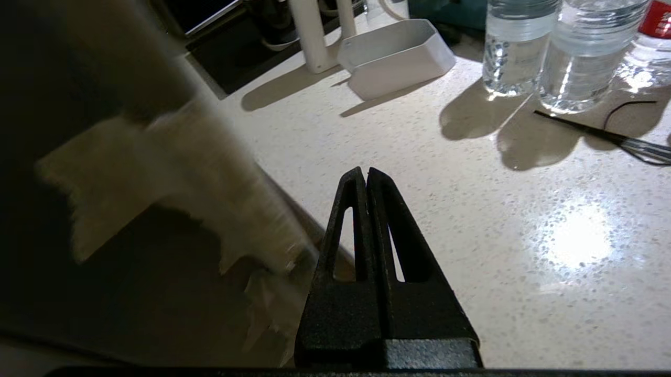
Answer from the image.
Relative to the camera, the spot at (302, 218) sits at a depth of 0.390 meters.
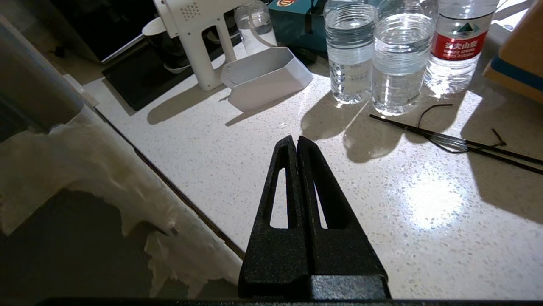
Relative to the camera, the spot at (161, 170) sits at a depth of 0.456 meters.
